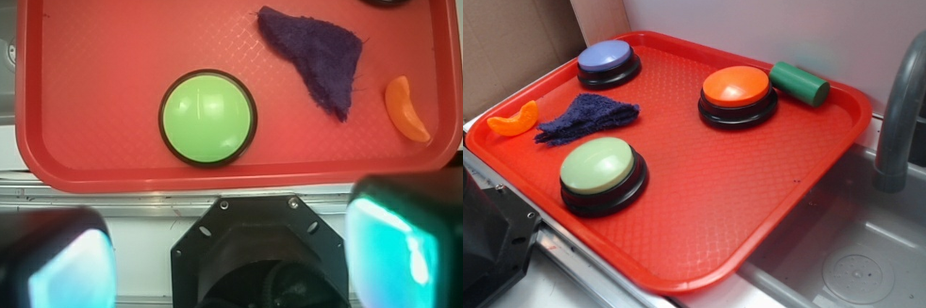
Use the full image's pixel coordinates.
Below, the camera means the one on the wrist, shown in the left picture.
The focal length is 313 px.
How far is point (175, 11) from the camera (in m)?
0.289
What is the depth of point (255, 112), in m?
0.273
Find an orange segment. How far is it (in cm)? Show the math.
Pixel: (407, 110)
Endpoints: (391, 80), (415, 142)
Size in pixels = sqrt((415 - 391)**2 + (142 - 80)**2) = 66 px
True size ~ 6.2 cm
Depth = focal length * true size / size in pixels = 313 * 6.2 / 66 = 29.4 cm
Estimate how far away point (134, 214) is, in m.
0.281
